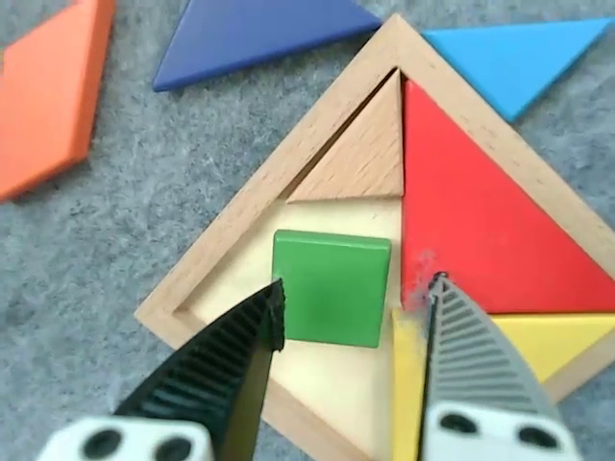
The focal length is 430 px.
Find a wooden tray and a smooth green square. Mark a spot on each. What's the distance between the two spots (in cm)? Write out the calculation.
Wooden tray: pixel (232, 252), depth ≈ 13.6 cm
Smooth green square: pixel (332, 279), depth ≈ 13.1 cm
Gap across the image ≈ 3.2 cm
Depth gap = 13.6 − 13.1 = 0.5 cm
Straight-line distance = √(gap across the image² + depth gap²) = √(3.2² + 0.5²) = 3.2 cm
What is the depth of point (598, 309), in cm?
12.9
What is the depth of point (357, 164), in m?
0.123
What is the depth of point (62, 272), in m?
0.149
